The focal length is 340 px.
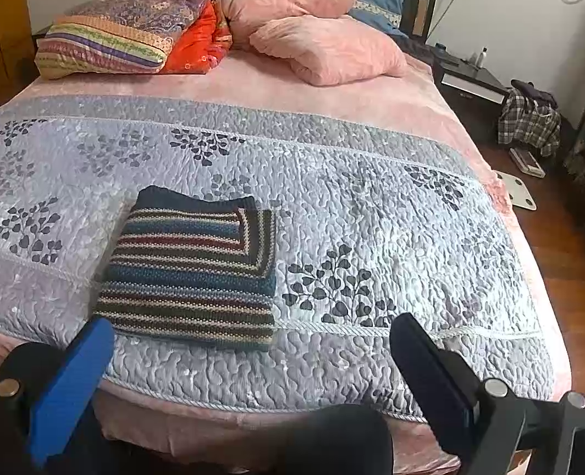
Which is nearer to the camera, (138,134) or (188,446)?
(188,446)

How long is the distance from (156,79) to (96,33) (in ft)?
0.913

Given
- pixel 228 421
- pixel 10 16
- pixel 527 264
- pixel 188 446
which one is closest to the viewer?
pixel 228 421

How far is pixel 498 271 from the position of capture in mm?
641

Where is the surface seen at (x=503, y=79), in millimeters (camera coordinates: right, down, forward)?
(1528, -1065, 1840)

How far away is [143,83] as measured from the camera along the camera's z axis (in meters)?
0.948

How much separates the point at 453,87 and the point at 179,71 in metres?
1.468

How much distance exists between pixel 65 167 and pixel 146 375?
0.538 metres

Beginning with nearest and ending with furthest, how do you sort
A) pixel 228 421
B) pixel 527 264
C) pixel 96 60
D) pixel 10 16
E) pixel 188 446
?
pixel 228 421, pixel 188 446, pixel 527 264, pixel 96 60, pixel 10 16

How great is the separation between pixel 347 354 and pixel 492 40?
2258mm

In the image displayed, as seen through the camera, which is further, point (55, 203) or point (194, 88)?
point (194, 88)

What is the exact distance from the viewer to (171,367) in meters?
0.416

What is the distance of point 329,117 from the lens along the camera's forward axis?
0.926 m

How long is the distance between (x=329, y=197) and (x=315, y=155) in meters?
0.146

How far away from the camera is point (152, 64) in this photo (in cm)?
88.4

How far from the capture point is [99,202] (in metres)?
0.588

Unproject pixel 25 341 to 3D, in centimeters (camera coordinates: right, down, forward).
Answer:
(-41.2, 17.2, 38.7)

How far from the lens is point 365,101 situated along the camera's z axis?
3.433ft

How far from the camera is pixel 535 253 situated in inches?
55.37

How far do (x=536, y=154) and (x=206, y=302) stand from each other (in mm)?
2559

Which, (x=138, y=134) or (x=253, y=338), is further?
(x=138, y=134)

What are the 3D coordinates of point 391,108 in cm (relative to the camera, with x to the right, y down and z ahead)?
(34.2, -42.7, 104.6)

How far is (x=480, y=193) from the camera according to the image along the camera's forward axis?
0.825 metres
